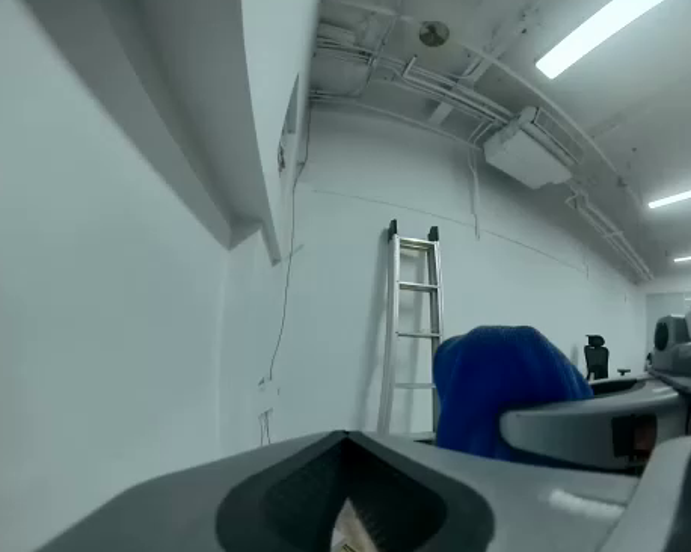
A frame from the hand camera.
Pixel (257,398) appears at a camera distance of 3.6 feet.
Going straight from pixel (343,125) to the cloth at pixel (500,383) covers 8.1 feet.
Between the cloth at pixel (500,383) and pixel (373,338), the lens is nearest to the cloth at pixel (500,383).
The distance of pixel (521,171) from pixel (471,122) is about 2.5 feet.
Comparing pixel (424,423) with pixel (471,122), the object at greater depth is pixel (471,122).
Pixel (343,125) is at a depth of 6.7 feet.
